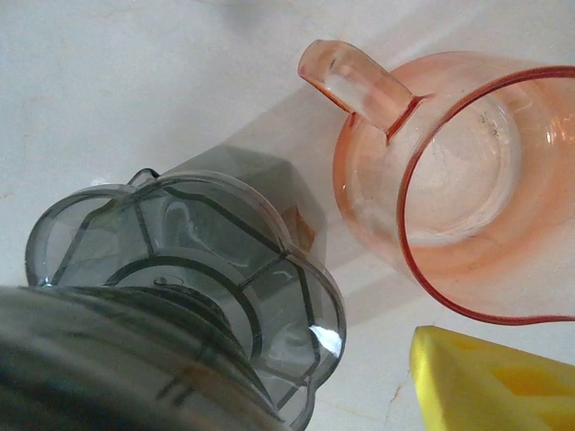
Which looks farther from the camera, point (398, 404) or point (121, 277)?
point (398, 404)

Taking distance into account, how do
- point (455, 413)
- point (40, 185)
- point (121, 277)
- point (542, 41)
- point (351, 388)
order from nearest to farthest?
point (455, 413), point (121, 277), point (542, 41), point (40, 185), point (351, 388)

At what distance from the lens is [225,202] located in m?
0.089

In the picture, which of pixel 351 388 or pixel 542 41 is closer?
pixel 542 41

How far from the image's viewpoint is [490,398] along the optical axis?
0.194 feet

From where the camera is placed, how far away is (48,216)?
9.5 centimetres

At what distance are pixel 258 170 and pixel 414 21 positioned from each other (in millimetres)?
102

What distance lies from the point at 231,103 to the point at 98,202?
0.102 meters

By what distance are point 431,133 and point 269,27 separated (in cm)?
10.9

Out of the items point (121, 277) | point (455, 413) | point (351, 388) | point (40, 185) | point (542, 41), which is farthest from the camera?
point (351, 388)

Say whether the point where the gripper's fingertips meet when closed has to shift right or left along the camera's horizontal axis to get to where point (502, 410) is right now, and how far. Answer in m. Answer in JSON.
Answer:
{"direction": "right", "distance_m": 0.033}

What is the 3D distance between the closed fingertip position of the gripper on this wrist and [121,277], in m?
0.049

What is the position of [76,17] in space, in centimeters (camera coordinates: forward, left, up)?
(17.1, 10.2, 9.7)

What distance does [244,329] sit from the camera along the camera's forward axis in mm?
97

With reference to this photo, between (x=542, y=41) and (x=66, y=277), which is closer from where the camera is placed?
(x=66, y=277)

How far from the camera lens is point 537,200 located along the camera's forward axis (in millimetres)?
174

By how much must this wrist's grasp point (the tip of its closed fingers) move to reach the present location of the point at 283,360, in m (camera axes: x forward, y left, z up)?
(0.007, 0.002, -0.008)

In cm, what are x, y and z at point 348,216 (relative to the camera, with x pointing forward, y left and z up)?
(18.9, -3.3, -0.1)

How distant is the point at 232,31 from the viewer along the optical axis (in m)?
0.168

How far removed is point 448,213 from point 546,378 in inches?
5.03

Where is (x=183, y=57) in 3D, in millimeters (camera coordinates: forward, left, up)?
(172, 50, 78)

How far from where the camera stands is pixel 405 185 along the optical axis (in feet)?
0.321

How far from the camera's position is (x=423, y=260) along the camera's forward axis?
0.192m

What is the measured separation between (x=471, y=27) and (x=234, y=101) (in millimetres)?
116

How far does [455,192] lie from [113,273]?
6.36 inches

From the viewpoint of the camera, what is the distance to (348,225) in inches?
7.48

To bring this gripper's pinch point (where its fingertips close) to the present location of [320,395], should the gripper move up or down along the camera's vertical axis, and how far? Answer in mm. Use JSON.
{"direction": "down", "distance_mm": 80}
